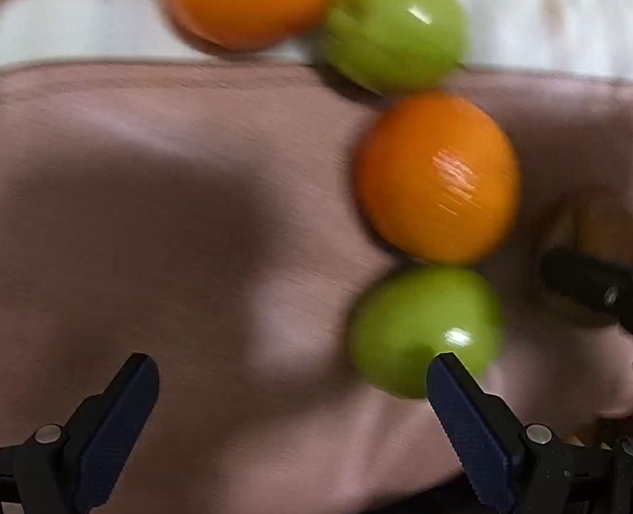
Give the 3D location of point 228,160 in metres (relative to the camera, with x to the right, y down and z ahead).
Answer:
(-0.032, -0.036, 0.132)

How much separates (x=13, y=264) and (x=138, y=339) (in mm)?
63

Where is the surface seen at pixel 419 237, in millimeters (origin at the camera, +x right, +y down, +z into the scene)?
(35, -6, 123)

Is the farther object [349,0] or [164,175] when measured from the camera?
[164,175]

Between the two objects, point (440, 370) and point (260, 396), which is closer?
point (440, 370)

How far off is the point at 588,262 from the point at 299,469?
16.3 centimetres

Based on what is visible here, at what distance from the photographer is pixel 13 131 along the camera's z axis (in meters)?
0.104

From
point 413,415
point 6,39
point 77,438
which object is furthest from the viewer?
point 413,415

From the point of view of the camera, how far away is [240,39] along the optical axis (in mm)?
108

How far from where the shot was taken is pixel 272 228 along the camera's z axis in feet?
0.465

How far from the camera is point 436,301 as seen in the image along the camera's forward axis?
0.408 feet

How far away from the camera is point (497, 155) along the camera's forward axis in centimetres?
11.2

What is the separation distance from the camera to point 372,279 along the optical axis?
0.510 ft

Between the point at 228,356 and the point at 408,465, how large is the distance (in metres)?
0.127

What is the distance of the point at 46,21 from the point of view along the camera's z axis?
95mm

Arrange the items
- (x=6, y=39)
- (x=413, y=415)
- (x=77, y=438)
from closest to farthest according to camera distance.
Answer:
(x=77, y=438) < (x=6, y=39) < (x=413, y=415)

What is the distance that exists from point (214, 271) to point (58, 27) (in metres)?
0.120

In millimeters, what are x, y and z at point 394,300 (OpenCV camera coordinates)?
(28, 15, 130)

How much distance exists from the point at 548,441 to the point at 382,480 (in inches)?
5.66

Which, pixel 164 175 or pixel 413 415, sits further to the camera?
pixel 413 415

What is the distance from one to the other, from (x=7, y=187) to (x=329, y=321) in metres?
0.146

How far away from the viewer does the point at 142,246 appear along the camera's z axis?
0.430ft

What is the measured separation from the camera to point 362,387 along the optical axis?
16.8cm
